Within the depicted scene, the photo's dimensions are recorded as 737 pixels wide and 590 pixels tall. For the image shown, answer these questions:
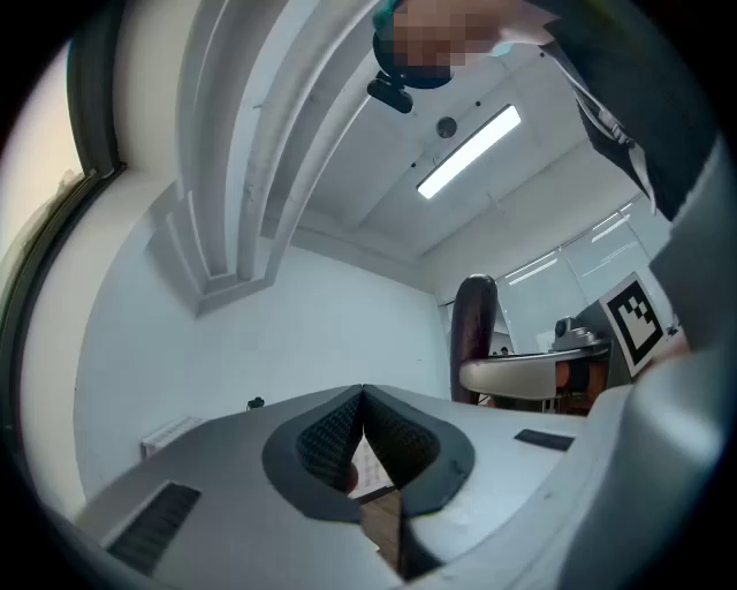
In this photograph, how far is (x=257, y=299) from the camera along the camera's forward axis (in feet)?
4.426

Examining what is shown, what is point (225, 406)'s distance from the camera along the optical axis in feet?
2.815

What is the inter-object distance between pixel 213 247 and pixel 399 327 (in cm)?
211.6

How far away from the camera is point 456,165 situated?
1.430m

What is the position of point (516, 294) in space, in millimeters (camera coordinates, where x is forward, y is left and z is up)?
(2150, -2221, 3)

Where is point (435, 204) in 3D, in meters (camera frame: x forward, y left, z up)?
(2.648, -1.140, 1.532)

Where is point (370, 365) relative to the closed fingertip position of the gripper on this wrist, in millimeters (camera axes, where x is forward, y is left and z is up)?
(1592, -8, -678)

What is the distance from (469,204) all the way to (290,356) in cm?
342.0

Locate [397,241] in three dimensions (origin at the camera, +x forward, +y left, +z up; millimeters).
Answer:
(3406, -591, 1081)

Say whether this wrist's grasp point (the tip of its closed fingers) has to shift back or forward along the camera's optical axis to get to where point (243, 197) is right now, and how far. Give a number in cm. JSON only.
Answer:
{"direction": "forward", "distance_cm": 60.4}

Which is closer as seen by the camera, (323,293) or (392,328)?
(323,293)

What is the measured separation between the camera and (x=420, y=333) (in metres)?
2.433

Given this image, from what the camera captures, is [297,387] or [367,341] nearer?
[297,387]

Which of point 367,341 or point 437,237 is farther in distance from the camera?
point 437,237

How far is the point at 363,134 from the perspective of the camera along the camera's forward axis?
1564mm

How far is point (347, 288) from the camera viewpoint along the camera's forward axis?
2.011m

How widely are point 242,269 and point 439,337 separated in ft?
9.093

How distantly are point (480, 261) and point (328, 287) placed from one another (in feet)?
8.752

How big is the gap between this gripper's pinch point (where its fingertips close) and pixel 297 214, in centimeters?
99.7

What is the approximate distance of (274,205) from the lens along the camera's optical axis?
210.5cm

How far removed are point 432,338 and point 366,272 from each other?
4.636ft

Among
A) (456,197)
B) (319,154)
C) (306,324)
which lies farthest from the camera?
(456,197)

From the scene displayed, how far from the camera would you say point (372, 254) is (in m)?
2.928

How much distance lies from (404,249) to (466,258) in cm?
127.6

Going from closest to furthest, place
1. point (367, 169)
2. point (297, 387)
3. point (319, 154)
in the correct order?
point (319, 154), point (297, 387), point (367, 169)

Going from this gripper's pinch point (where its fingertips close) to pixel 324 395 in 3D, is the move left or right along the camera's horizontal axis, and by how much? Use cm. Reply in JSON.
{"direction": "left", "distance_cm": 3.2}

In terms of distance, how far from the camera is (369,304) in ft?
6.883
